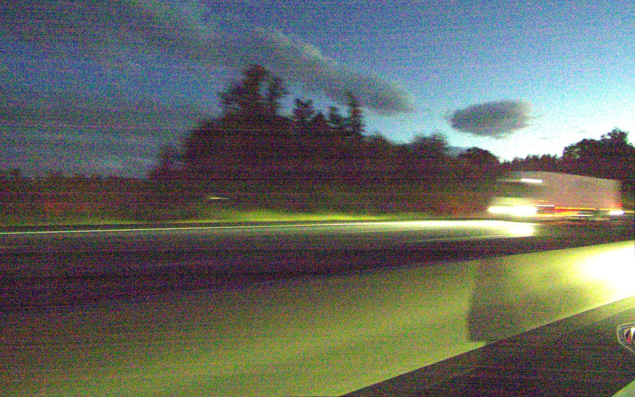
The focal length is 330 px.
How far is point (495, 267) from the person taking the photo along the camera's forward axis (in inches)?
151

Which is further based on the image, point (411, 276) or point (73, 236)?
point (73, 236)

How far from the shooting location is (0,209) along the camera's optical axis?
18.6 metres

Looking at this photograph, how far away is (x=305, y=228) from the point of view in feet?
54.3

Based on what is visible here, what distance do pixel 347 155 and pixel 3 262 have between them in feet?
157

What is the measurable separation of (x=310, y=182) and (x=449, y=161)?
39451 mm

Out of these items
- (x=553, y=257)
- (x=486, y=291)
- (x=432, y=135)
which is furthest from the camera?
(x=432, y=135)

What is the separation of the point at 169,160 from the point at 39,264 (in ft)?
132

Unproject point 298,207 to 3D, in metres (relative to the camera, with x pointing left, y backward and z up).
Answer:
(1.84, -27.50, -0.52)

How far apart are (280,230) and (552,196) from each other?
2504cm

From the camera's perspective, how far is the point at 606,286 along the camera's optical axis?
515cm

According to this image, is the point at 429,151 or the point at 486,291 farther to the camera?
the point at 429,151

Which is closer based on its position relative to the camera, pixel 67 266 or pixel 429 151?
pixel 67 266

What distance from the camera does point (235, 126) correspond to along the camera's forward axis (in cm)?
4806

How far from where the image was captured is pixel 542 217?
27.2m

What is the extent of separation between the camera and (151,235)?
12.6 m

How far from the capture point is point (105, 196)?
22.5 m

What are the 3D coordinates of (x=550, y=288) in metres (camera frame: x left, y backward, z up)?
(-3.09, -4.35, -1.13)

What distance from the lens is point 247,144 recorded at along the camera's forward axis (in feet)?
150

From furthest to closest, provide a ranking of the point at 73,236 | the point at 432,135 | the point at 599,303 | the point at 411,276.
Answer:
the point at 432,135
the point at 73,236
the point at 599,303
the point at 411,276

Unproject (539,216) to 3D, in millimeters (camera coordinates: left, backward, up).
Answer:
(-18147, -26897, -1206)

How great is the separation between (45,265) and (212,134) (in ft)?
137

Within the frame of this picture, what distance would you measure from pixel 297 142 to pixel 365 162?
11157 mm
